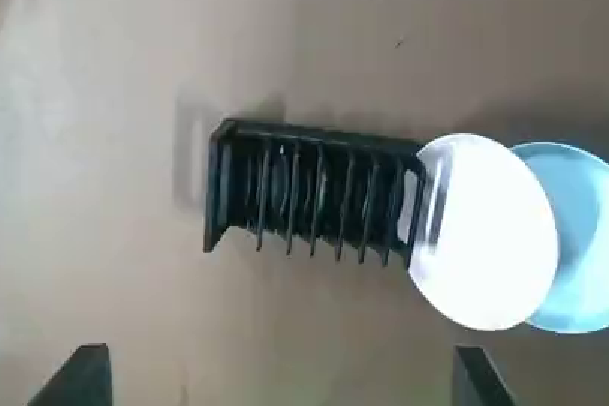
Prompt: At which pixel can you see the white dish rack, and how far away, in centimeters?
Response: No white dish rack in this image.

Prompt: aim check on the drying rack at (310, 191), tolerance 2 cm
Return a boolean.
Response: False

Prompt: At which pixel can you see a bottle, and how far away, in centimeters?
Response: Not in the image.

